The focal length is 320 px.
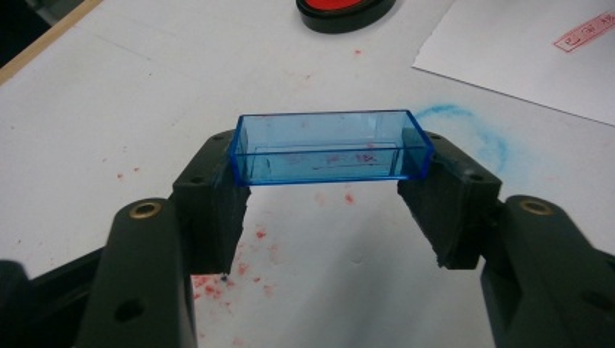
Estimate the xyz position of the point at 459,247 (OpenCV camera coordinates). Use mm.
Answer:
(36, 17, 74)

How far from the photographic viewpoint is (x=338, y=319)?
12.4 centimetres

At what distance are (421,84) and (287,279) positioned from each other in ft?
0.396

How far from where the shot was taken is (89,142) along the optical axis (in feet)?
0.729

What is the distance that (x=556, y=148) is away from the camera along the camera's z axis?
0.436ft

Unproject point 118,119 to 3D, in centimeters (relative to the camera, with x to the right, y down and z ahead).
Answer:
(-13.7, -4.0, 22.7)

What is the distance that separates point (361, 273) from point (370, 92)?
0.099m

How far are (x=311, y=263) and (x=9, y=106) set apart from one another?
12.59 inches

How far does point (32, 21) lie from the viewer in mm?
1239

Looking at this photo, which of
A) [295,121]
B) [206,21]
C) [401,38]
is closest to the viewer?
[295,121]

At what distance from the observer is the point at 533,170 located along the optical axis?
131 millimetres

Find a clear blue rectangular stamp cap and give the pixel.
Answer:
(329, 145)

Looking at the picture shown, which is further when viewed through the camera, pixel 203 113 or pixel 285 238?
pixel 203 113

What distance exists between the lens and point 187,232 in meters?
0.073

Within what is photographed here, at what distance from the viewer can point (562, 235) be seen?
0.061 meters

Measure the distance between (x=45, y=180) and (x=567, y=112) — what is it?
30.7 centimetres

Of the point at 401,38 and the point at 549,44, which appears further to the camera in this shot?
the point at 401,38

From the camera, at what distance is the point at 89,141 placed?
0.733 ft
